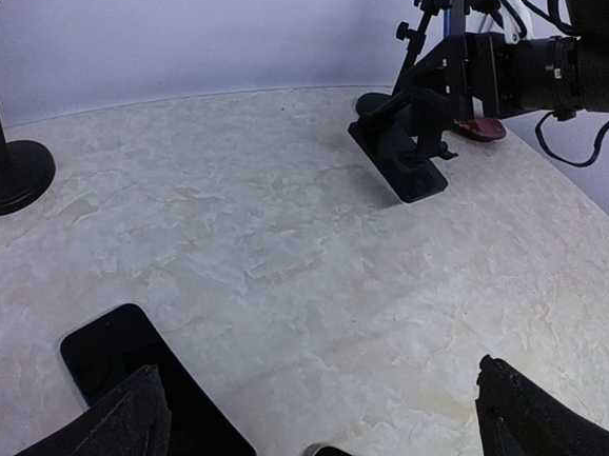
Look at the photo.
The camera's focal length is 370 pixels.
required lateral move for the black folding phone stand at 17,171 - Left
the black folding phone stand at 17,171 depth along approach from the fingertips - 22.3 cm
